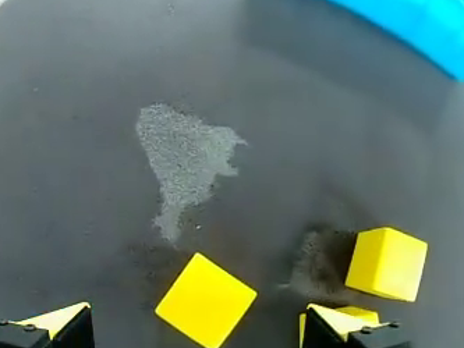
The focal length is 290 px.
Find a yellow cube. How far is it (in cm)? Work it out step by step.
Position in the image: (208, 301)
Edges: (174, 282), (238, 325)
Size in the image = √((238 - 174)² + (325 - 282)²) = 77 px
Real size ≈ 3.1 cm
Depth = focal length · real size / size in the image = 290 · 3.1 / 77 = 11.7 cm
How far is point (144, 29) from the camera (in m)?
0.177
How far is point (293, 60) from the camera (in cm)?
17.1
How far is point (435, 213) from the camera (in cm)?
14.7
